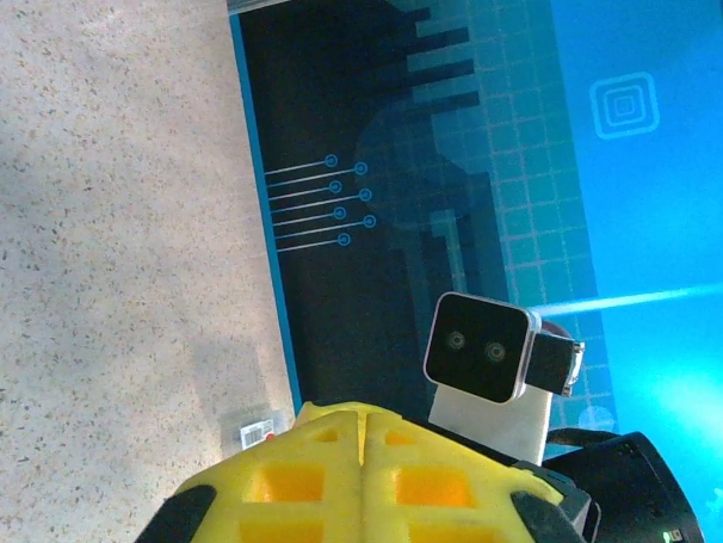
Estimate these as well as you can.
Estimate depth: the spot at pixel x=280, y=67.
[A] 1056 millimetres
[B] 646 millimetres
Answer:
[B]
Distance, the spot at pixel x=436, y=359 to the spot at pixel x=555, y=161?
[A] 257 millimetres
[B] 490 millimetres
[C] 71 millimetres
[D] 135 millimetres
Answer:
[B]
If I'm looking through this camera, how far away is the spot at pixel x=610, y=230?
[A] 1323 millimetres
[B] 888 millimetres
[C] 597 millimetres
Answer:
[C]
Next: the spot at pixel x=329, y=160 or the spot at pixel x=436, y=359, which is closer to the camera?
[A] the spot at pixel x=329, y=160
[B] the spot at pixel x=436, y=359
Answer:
[B]
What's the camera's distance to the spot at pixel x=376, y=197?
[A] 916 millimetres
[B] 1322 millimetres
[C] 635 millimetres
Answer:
[C]
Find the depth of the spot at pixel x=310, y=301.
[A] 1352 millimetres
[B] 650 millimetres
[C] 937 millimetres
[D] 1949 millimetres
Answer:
[B]
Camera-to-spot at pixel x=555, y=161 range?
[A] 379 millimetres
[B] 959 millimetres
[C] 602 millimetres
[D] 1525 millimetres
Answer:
[C]
